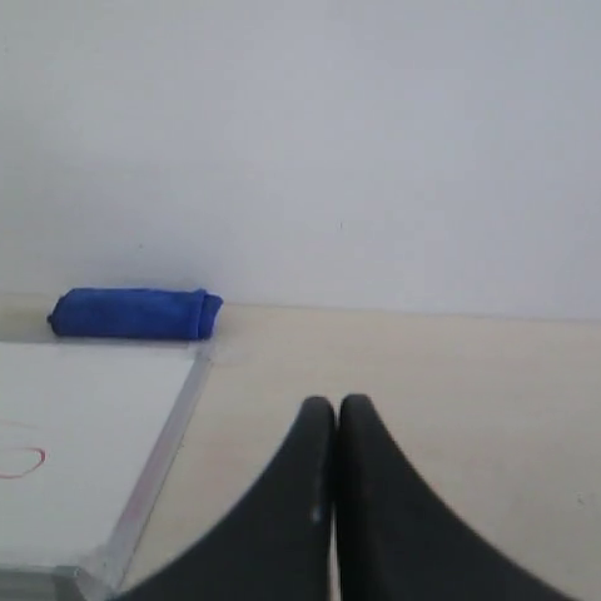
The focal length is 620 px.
1. Give the distance from the end effector fingertips to the whiteboard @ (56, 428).
[1] 43.0 cm
[2] 86.5 cm
[3] 21.3 cm
1
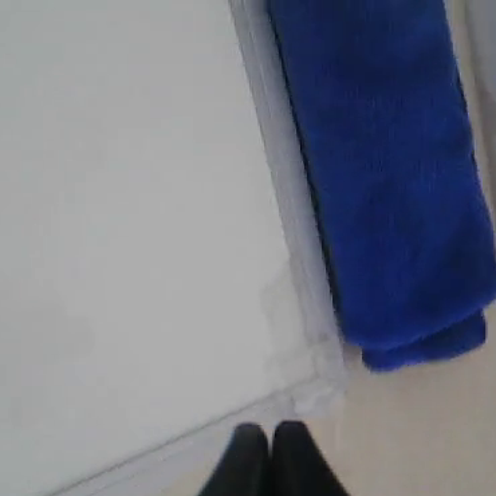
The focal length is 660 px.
2. Give the distance from the end effector fingertips to the whiteboard @ (78, 274).
[1] 8.7 cm
[2] 18.7 cm
[3] 5.9 cm
[4] 12.8 cm
4
